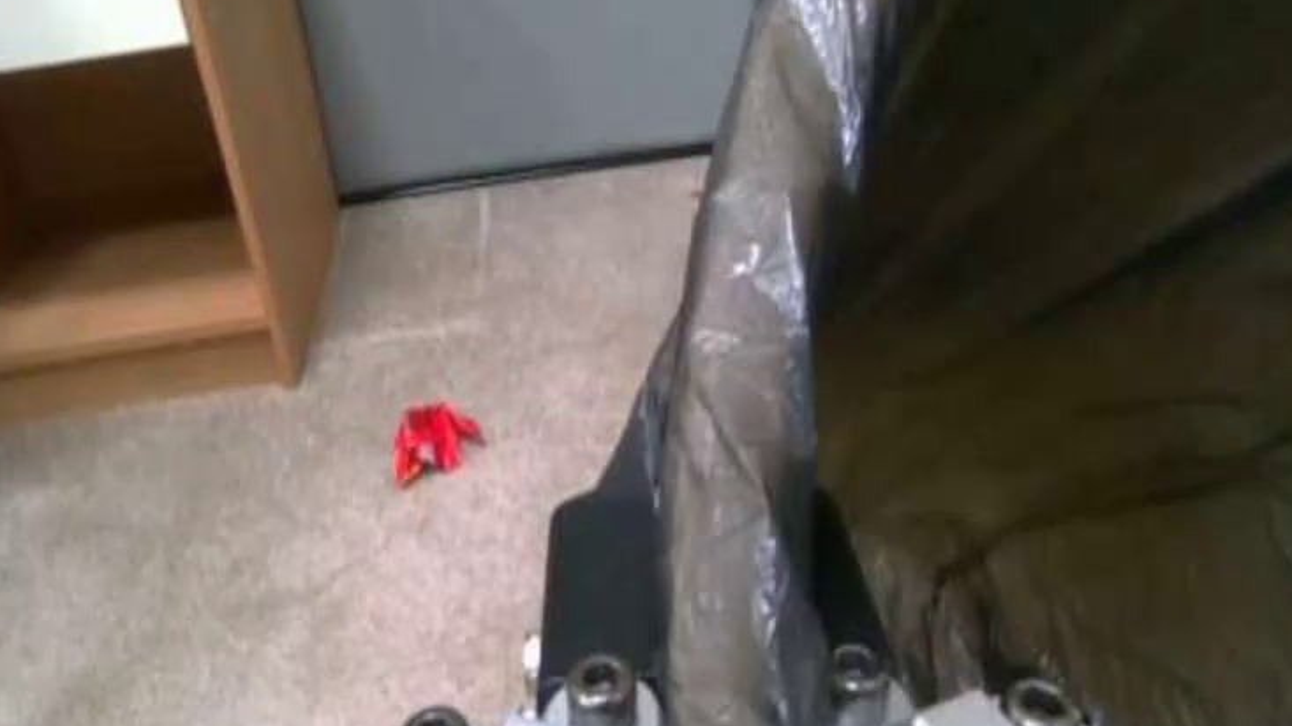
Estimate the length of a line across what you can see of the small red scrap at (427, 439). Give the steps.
Real span ≈ 8.0 cm
Endpoints: (395, 451), (475, 423)
Span in the image = √((475 − 395)² + (451 − 423)²) = 85 px
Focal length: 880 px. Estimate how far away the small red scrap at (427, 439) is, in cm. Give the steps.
Depth = focal length × real span / span in the image = 880 × 8.0 / 85 = 82.8 cm
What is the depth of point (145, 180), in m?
1.135
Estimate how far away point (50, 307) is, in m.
0.948
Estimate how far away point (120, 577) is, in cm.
77.5
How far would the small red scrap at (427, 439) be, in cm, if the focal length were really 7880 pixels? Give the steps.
Depth = focal length × real span / span in the image = 7880 × 8.0 / 85 = 741.6 cm
